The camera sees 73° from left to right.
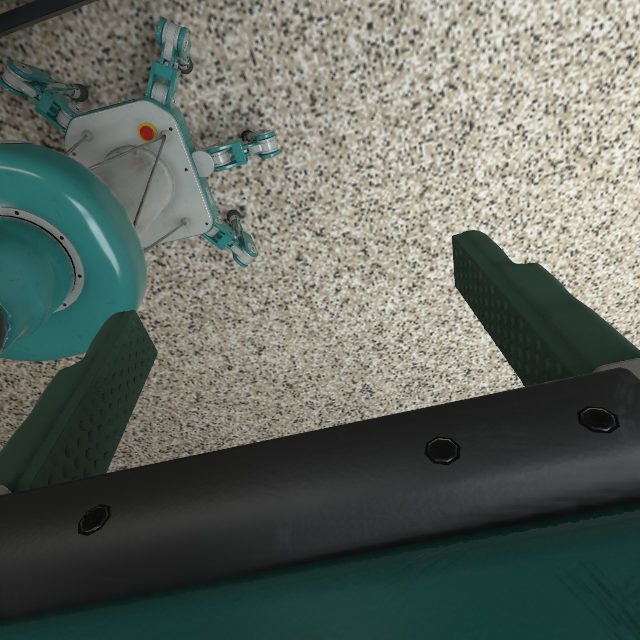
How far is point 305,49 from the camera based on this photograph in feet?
4.04

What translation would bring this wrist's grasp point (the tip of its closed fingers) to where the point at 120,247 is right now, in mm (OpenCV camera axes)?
(-298, -103, 508)

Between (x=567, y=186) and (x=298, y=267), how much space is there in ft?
3.21

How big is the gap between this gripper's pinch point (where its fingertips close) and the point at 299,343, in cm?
162.4

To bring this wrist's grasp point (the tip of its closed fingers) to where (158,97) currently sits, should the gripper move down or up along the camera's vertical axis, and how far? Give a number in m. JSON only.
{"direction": "up", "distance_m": 0.535}

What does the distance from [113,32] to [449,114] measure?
1.00 m

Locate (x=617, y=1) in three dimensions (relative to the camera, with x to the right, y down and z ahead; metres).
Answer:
(0.838, -0.898, 1.212)

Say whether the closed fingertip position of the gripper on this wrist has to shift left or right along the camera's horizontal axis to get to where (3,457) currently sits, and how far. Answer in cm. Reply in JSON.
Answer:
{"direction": "left", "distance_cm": 6.4}

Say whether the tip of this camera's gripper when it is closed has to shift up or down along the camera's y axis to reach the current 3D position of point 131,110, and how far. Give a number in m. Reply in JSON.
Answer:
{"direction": "up", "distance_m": 0.498}

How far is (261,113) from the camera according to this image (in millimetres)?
1311

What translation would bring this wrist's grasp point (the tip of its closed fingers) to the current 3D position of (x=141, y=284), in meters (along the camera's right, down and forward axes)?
(-0.291, -0.051, 0.570)

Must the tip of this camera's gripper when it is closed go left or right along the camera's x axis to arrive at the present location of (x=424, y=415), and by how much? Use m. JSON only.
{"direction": "right", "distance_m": 0.024}

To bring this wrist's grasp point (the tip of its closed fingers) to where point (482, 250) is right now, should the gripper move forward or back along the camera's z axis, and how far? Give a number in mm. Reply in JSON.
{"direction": "back", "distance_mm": 24}

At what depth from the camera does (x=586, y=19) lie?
1.23 metres

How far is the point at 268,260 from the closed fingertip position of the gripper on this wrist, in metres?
1.44

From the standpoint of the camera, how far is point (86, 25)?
1.17 metres

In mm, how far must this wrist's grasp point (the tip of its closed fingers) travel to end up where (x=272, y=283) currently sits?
1482

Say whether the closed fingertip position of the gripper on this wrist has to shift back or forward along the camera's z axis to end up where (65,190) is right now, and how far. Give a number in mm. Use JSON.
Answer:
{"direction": "forward", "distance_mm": 450}

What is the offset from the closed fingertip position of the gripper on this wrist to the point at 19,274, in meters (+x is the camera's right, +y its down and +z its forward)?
(-0.379, -0.050, 0.402)

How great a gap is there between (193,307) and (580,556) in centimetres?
169.1
